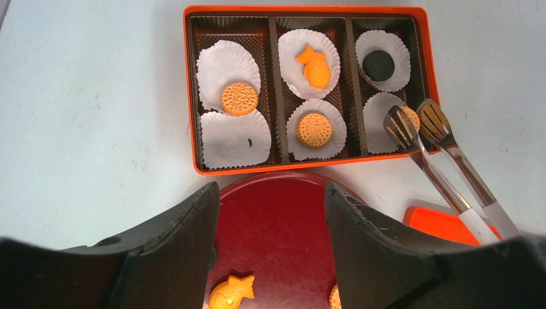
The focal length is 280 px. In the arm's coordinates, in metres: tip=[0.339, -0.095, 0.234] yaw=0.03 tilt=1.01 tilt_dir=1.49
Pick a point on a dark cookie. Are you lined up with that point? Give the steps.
Dark cookie: at (378, 65)
Going straight down, the gripper lands at: (245, 188)
Gap right in the image ≈ 0.190 m
Gap up in the image ≈ 0.176 m
Image right, in the arm's axes = (cos(yaw), sin(yaw)) = (cos(0.03), sin(0.03)) = (1.000, 0.030)
Image up, in the arm's axes = (-sin(yaw), cos(yaw)) = (-0.030, 1.000)
Move = gap right × image right + gap up × image up = 0.190 × (1.000, 0.030) + 0.176 × (-0.030, 1.000) = (0.185, 0.182) m
Target = tip + move = (0.339, -0.095) + (0.185, 0.182) = (0.524, 0.087) m
Distance to move = √(0.185² + 0.182²) = 0.260 m
Lined up (within 0.02 m)? 0.260 ≥ 0.02, so no
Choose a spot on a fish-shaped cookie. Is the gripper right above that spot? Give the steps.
Fish-shaped cookie: at (314, 64)
Going straight down, the gripper lands at: (245, 188)
Gap right in the image ≈ 0.093 m
Gap up in the image ≈ 0.170 m
Image right, in the arm's axes = (cos(yaw), sin(yaw)) = (cos(0.03), sin(0.03)) = (1.000, 0.030)
Image up, in the arm's axes = (-sin(yaw), cos(yaw)) = (-0.030, 1.000)
Move = gap right × image right + gap up × image up = 0.093 × (1.000, 0.030) + 0.170 × (-0.030, 1.000) = (0.088, 0.173) m
Target = tip + move = (0.339, -0.095) + (0.088, 0.173) = (0.427, 0.078) m
Distance to move = √(0.088² + 0.173²) = 0.194 m
Lined up (within 0.02 m)? 0.194 ≥ 0.02, so no
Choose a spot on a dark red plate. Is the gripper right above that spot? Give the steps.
Dark red plate: at (277, 219)
Going straight down, the gripper lands at: (245, 188)
Gap right in the image ≈ 0.044 m
Gap up in the image ≈ -0.040 m
Image right, in the arm's axes = (cos(yaw), sin(yaw)) = (cos(0.03), sin(0.03)) = (1.000, 0.030)
Image up, in the arm's axes = (-sin(yaw), cos(yaw)) = (-0.030, 1.000)
Move = gap right × image right + gap up × image up = 0.044 × (1.000, 0.030) + (-0.040) × (-0.030, 1.000) = (0.045, -0.039) m
Target = tip + move = (0.339, -0.095) + (0.045, -0.039) = (0.384, -0.134) m
Distance to move = √(0.045² + (-0.039)²) = 0.060 m
Lined up (within 0.02 m)? 0.060 ≥ 0.02, so no
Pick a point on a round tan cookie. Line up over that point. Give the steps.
Round tan cookie: at (238, 99)
Going straight down, the gripper lands at: (245, 188)
Gap right in the image ≈ -0.011 m
Gap up in the image ≈ 0.113 m
Image right, in the arm's axes = (cos(yaw), sin(yaw)) = (cos(0.03), sin(0.03)) = (1.000, 0.030)
Image up, in the arm's axes = (-sin(yaw), cos(yaw)) = (-0.030, 1.000)
Move = gap right × image right + gap up × image up = -0.011 × (1.000, 0.030) + 0.113 × (-0.030, 1.000) = (-0.014, 0.113) m
Target = tip + move = (0.339, -0.095) + (-0.014, 0.113) = (0.325, 0.018) m
Distance to move = √((-0.014)² + 0.113²) = 0.114 m
Lined up before moving (within 0.02 m)? 0.114 ≥ 0.02, so no
